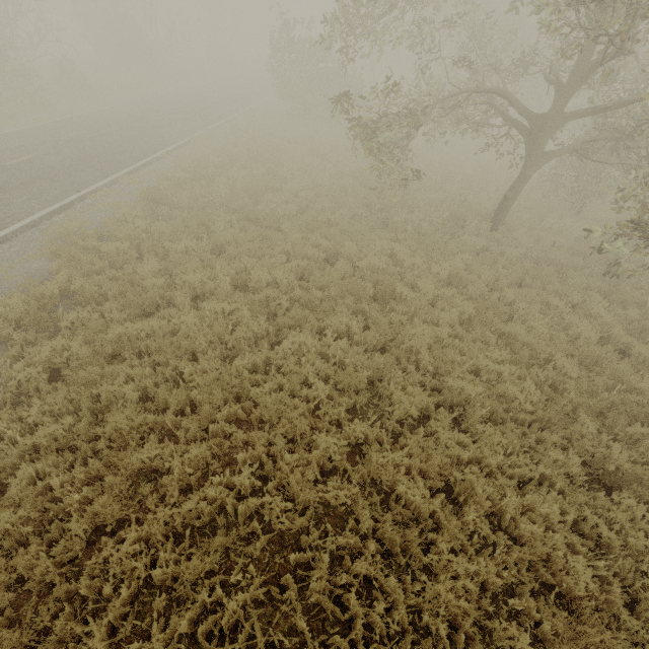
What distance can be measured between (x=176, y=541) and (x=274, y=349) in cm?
371

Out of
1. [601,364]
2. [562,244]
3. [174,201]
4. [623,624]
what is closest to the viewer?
[623,624]

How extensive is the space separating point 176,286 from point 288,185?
726cm

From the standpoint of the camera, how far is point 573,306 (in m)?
9.46

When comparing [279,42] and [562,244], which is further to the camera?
[279,42]

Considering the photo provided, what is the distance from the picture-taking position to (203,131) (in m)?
18.5

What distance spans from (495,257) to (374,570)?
888 cm

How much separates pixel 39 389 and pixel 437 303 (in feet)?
27.9

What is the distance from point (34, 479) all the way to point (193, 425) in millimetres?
2133

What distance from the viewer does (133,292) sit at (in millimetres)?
7102

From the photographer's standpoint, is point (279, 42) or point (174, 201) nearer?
point (174, 201)

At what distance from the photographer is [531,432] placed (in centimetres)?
588

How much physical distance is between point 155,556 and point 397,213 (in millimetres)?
11546

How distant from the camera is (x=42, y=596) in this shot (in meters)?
3.81

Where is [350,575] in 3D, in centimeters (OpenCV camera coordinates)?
(33, 322, 417)

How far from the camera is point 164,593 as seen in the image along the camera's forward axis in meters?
3.82

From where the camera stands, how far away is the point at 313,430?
5.21 metres

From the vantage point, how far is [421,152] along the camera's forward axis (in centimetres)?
1941

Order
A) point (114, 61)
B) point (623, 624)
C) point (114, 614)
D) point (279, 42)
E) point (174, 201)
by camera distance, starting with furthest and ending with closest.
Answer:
point (114, 61) → point (279, 42) → point (174, 201) → point (623, 624) → point (114, 614)

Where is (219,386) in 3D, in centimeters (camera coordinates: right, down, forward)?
(-192, 114, 595)

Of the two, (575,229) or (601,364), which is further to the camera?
(575,229)

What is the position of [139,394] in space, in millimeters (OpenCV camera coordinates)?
(-3331, 1268, 5840)

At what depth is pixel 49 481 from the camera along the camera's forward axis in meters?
4.45
